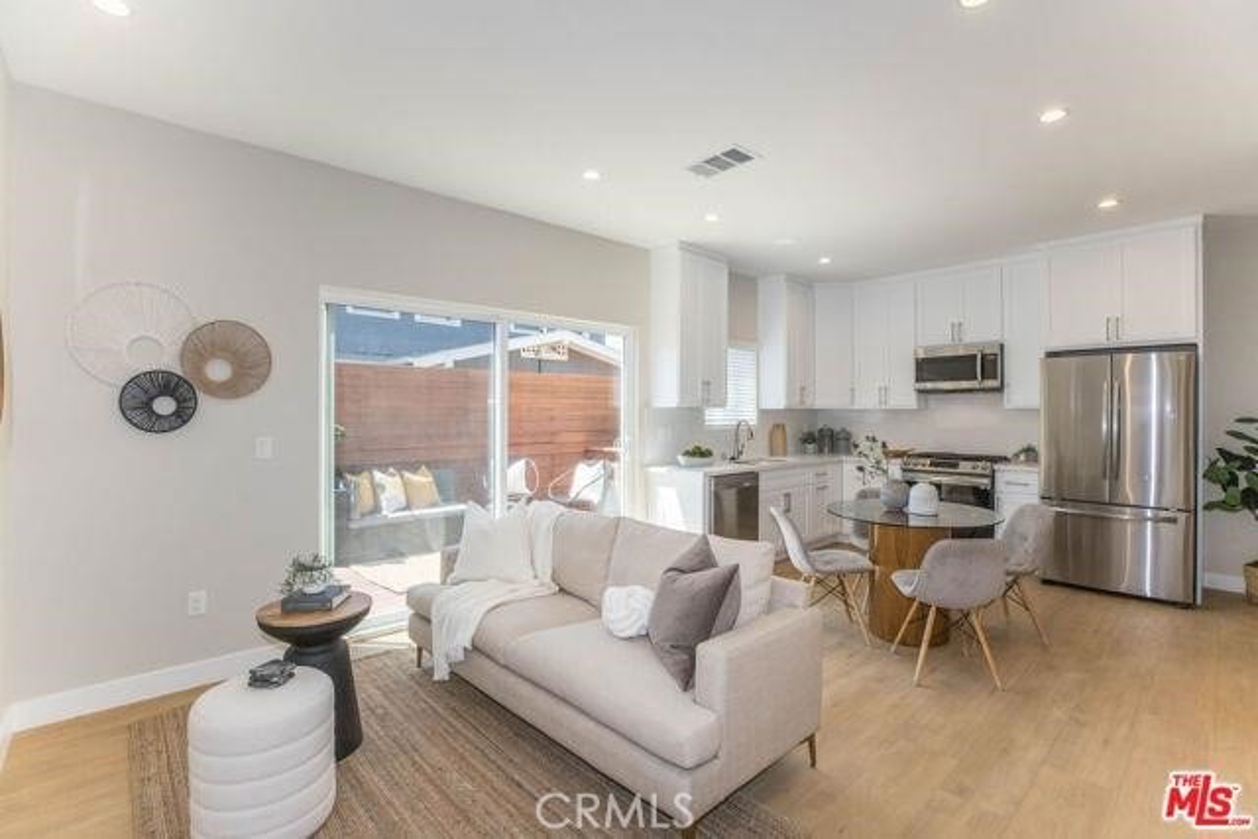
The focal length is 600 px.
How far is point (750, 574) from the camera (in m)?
2.479
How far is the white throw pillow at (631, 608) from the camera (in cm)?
257.1
